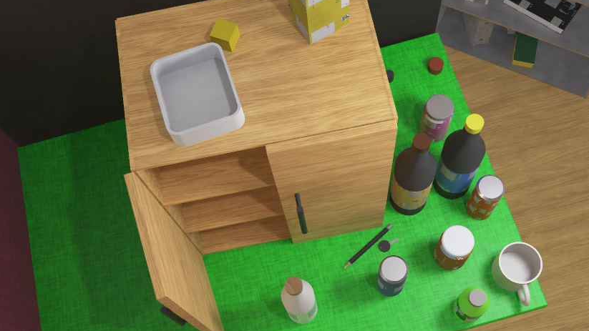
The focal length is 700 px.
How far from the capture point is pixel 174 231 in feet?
3.871

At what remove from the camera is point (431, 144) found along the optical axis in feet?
4.922

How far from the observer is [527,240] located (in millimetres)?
2335

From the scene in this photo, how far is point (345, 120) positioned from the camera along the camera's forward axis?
990 mm

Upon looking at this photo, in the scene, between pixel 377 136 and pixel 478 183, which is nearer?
pixel 377 136

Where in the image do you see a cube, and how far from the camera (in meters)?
(225, 34), 1.020 meters

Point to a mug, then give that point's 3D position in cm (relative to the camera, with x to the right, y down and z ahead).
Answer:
(517, 268), at (44.2, 20.4, 138.7)

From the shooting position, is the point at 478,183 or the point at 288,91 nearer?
the point at 288,91

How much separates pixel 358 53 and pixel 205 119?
0.795 ft

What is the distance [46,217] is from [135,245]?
8.32 inches

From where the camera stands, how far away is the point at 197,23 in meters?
1.067

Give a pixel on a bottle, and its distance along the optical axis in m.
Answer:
[299, 300], 1.226 m

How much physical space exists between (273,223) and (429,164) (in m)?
0.371

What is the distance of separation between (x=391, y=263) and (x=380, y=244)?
0.489 feet

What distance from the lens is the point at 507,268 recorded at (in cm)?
138.8

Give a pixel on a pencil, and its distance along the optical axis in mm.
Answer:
(369, 244), 1421 mm

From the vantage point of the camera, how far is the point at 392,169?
4.876ft

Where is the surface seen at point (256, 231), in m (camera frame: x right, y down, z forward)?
(-0.079, 0.136, 1.453)

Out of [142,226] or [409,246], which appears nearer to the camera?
[142,226]

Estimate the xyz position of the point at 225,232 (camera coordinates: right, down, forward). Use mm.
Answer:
(-144, 140, 1457)

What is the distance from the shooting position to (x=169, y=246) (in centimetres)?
107.6
